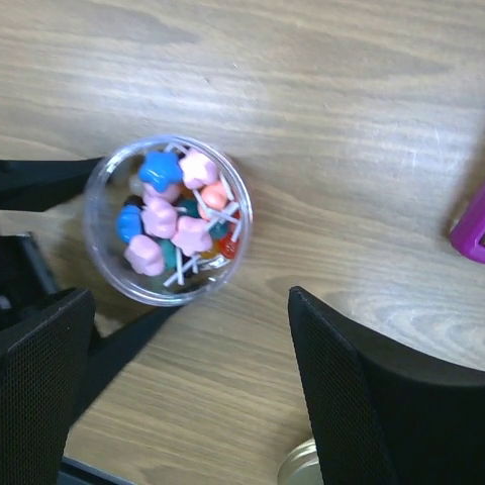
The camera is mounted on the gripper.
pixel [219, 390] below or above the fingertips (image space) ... below
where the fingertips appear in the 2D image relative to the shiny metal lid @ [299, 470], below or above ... above
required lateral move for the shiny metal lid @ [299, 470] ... right
